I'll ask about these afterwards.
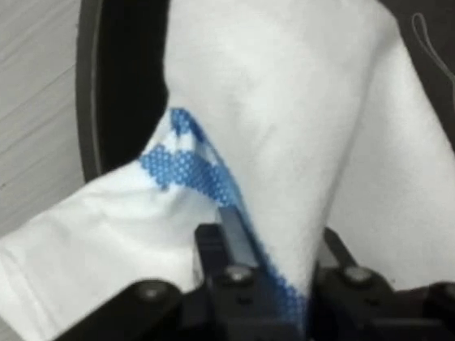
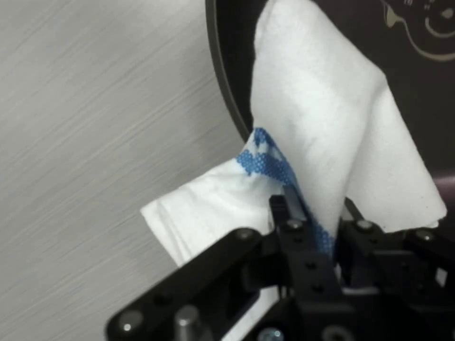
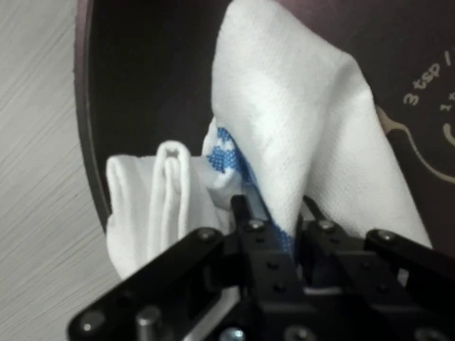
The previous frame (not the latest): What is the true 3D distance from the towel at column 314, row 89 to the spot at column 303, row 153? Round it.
around 3 centimetres

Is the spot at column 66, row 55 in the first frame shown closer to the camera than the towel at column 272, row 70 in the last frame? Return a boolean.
false

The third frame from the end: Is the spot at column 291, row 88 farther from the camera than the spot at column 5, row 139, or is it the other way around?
the spot at column 5, row 139

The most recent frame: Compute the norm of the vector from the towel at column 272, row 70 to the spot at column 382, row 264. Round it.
around 8 centimetres

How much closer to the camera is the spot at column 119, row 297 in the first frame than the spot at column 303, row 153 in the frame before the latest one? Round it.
4 centimetres

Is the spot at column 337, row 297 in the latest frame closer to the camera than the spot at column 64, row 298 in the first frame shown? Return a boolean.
true

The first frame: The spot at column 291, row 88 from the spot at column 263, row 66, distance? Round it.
around 1 centimetre

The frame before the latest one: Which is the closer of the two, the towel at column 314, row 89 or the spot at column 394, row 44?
the towel at column 314, row 89

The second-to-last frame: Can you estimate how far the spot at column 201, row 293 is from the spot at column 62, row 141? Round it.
around 25 centimetres

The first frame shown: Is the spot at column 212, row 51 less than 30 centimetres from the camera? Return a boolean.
true

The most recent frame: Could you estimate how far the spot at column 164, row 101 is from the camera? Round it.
around 17 centimetres

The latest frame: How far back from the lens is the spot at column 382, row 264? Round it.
around 10 centimetres

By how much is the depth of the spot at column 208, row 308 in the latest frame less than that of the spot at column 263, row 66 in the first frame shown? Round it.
3 centimetres

